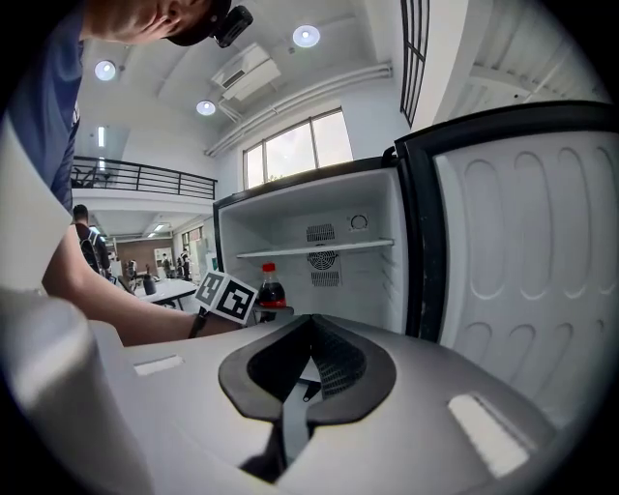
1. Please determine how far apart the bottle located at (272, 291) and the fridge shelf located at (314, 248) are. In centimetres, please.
14
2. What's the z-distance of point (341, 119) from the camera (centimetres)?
289
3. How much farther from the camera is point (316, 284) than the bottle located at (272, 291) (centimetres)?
14
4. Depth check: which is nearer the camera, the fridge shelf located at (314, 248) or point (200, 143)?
fridge shelf located at (314, 248)
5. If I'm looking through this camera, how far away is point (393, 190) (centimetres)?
20
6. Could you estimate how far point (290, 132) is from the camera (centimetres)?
354
